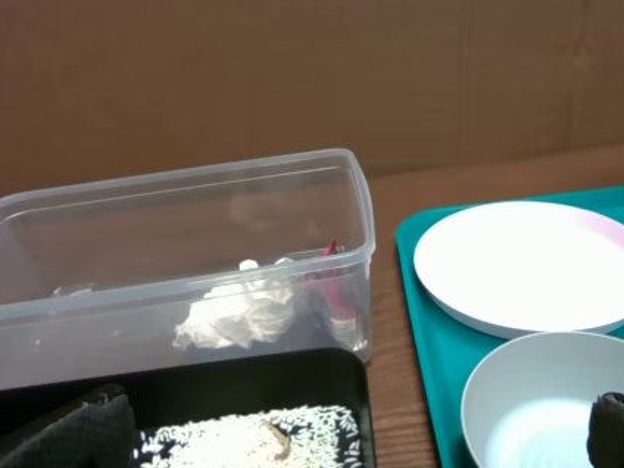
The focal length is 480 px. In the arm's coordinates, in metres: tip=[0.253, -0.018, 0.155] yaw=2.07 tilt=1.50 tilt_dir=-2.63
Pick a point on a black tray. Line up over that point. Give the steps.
Black tray: pixel (193, 393)
Spot straight below the gripper: below the picture
Offset right in the picture: about -0.115 m
Offset up in the picture: about 0.138 m
Picture right, in the arm's axes = (cos(yaw), sin(yaw)) = (cos(2.07), sin(2.07)) = (-0.479, 0.878)
Picture up, in the arm's axes = (-sin(yaw), cos(yaw)) = (-0.878, -0.479)
Move = offset right * picture right + offset up * picture up = -0.115 * (-0.479, 0.878) + 0.138 * (-0.878, -0.479) = (-0.066, -0.167) m
New position = tip + move = (0.253, -0.018) + (-0.066, -0.167) = (0.187, -0.185) m
Distance to move = sqrt((-0.066)^2 + (-0.167)^2) = 0.180 m
Lined up before the move (within 0.02 m)? 0.180 >= 0.02, so no
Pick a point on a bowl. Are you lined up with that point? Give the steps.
Bowl: pixel (530, 265)
Spot straight below the gripper: below the picture
Offset right in the picture: about 0.126 m
Offset up in the picture: about 0.272 m
Picture right, in the arm's axes = (cos(yaw), sin(yaw)) = (cos(2.07), sin(2.07)) = (-0.479, 0.878)
Picture up, in the arm's axes = (-sin(yaw), cos(yaw)) = (-0.878, -0.479)
Move = offset right * picture right + offset up * picture up = 0.126 * (-0.479, 0.878) + 0.272 * (-0.878, -0.479) = (-0.299, -0.020) m
New position = tip + move = (0.253, -0.018) + (-0.299, -0.020) = (-0.046, -0.038) m
Distance to move = sqrt((-0.299)^2 + (-0.020)^2) = 0.300 m
Lined up (within 0.02 m)? 0.300 >= 0.02, so no
